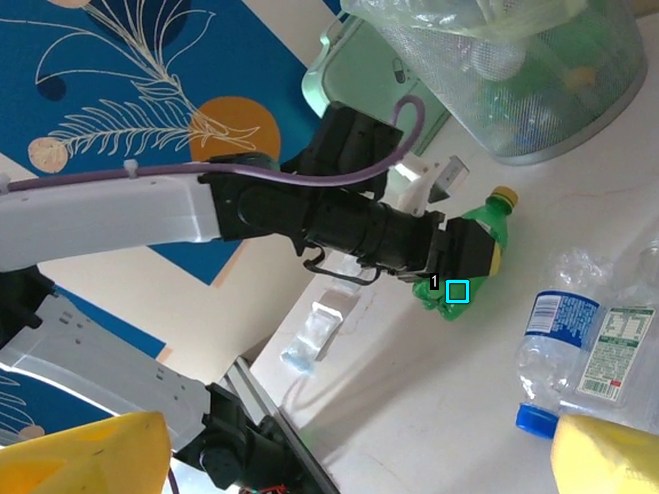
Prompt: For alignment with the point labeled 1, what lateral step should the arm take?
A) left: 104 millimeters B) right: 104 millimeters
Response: B)

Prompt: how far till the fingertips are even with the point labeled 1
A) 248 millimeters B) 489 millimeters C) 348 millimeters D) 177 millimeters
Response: C)

